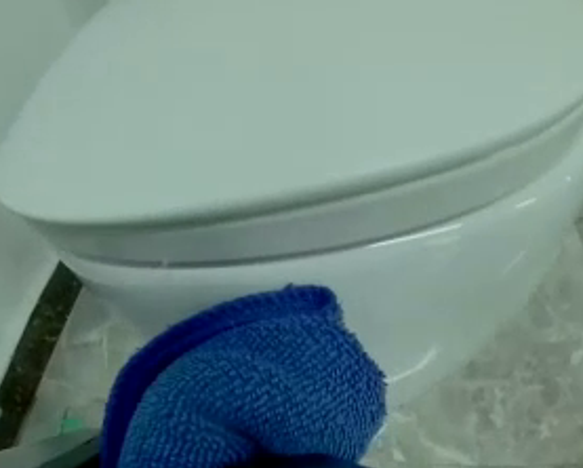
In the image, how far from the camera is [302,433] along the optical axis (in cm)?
7.5

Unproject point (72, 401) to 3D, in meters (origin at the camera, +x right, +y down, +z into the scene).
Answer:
(-0.389, 0.318, 0.443)

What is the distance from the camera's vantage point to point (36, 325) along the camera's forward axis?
482 millimetres

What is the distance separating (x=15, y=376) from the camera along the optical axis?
1.347ft

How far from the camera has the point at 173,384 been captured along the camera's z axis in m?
0.071

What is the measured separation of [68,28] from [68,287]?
718 millimetres

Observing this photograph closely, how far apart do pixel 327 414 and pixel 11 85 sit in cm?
80.9

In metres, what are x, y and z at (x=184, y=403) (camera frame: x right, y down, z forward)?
(-0.024, 0.042, 0.068)

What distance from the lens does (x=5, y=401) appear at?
1.234ft

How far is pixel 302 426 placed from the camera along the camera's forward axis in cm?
7.5

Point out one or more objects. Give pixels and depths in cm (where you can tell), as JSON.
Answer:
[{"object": "toilet", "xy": [327, 102]}, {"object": "blue cloth", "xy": [209, 439], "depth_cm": 6.5}]

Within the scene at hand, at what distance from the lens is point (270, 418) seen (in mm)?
73

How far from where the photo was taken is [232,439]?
0.226ft
